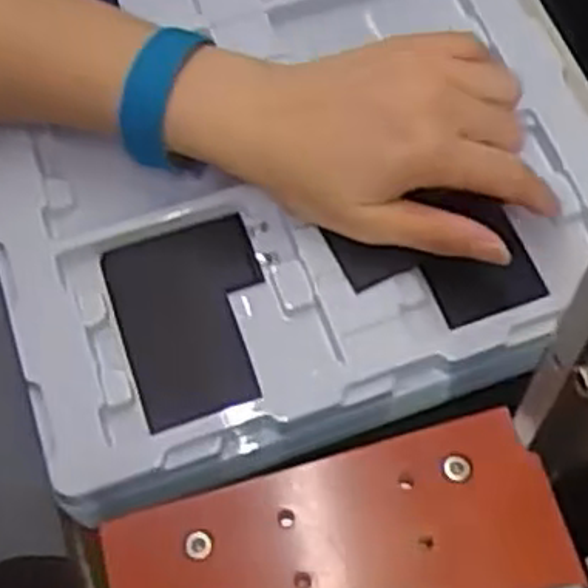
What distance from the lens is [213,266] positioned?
0.460 meters

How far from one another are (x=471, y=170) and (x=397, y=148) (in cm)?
3.5

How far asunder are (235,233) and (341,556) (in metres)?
0.187

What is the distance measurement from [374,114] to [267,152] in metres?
0.050

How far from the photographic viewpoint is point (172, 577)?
318mm

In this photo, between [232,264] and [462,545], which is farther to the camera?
[232,264]

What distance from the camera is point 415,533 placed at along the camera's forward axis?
323mm

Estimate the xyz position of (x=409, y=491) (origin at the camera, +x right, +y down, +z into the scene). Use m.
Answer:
(0.037, 0.064, 0.328)

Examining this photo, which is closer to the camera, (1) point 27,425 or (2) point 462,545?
(2) point 462,545

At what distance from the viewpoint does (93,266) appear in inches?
18.08

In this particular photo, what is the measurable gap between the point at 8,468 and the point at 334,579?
0.607 ft

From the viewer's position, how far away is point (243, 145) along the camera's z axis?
0.431 metres

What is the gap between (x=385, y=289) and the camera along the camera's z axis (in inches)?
17.18

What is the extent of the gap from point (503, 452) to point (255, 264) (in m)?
0.168

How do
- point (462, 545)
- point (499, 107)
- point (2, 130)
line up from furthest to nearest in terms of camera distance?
point (2, 130)
point (499, 107)
point (462, 545)

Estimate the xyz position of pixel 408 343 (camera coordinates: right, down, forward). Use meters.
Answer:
(0.048, 0.021, 0.422)

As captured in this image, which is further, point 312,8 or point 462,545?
point 312,8

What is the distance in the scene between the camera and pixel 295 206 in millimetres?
440

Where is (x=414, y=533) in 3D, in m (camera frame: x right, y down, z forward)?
(0.038, 0.076, 0.323)

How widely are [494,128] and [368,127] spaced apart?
56 millimetres

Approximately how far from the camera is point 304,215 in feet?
1.447

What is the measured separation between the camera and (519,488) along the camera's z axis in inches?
12.71

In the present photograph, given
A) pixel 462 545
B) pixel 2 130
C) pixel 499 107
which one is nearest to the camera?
pixel 462 545
